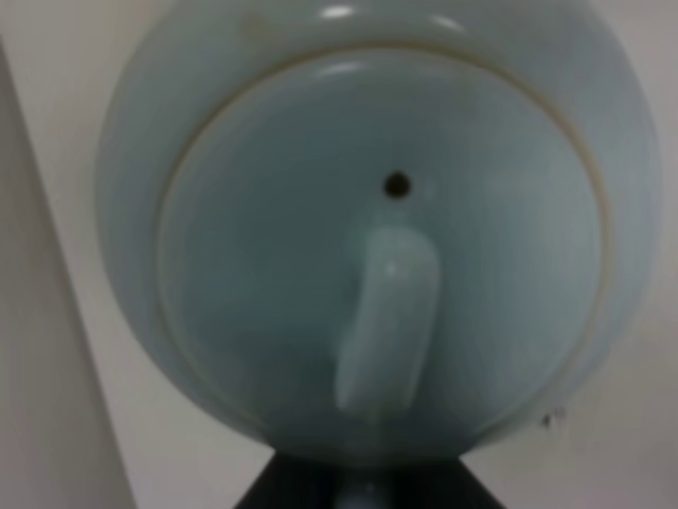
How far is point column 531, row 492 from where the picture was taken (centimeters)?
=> approximately 22.2cm
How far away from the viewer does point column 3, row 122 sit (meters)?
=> approximately 0.261m
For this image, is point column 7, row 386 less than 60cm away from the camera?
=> yes
